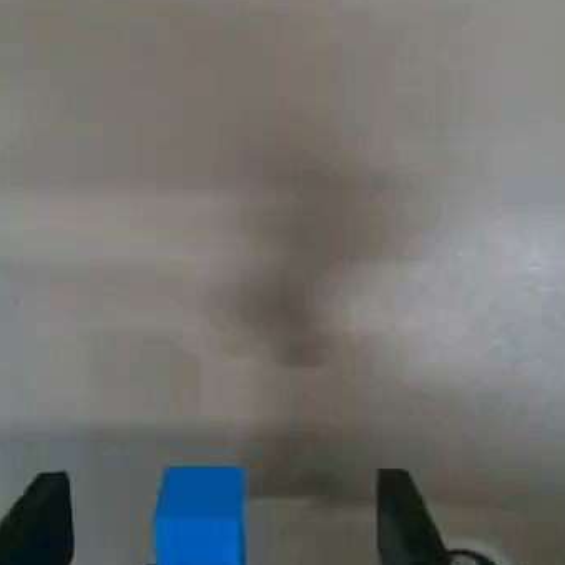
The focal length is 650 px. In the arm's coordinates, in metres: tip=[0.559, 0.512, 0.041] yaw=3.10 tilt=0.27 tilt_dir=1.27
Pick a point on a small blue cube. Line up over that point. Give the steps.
Small blue cube: pixel (198, 522)
Going straight down, the gripper lands at: (229, 484)
Gap right in the image ≈ -0.003 m
Gap up in the image ≈ 0.010 m (measured parallel to the ground, though from here the point appears below the landing spot)
Image right, in the arm's axes = (cos(yaw), sin(yaw)) = (cos(3.10), sin(3.10)) = (-0.999, 0.042)
Image up, in the arm's axes = (-sin(yaw), cos(yaw)) = (-0.042, -0.999)
Move = gap right * image right + gap up * image up = -0.003 * (-0.999, 0.042) + 0.010 * (-0.042, -0.999) = (0.003, -0.010) m
Target = tip + move = (0.559, 0.512) + (0.003, -0.010) = (0.562, 0.502) m
Length of the move = sqrt(0.003^2 + (-0.010)^2) = 0.010 m
Lined up before moving (within 0.02 m)? 0.010 < 0.02, so yes
